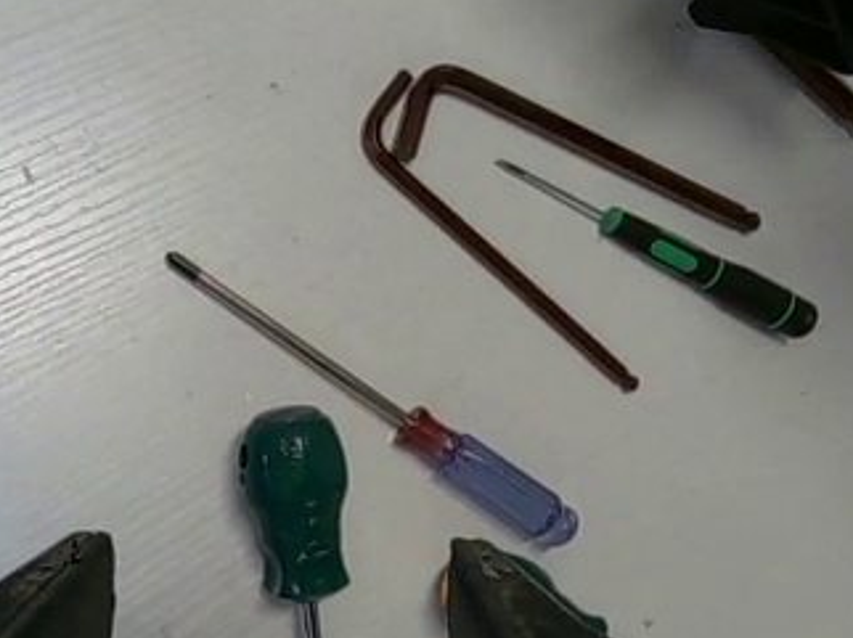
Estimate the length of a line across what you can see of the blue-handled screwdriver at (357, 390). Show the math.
Physical size ≈ 17.2 cm
Edges: (168, 259), (571, 538)
Size in pixels = sqrt((571 - 168)^2 + (538 - 259)^2) = 490 px
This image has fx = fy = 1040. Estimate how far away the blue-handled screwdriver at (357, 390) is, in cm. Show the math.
Distance = focal length * physical size / size in pixels = 1040 * 17.2 / 490 = 36.5 cm
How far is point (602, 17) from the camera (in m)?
0.406
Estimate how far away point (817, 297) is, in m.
0.438
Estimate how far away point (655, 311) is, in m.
0.408
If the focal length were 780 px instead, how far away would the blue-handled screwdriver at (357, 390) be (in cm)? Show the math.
Distance = focal length * physical size / size in pixels = 780 * 17.2 / 490 = 27.4 cm
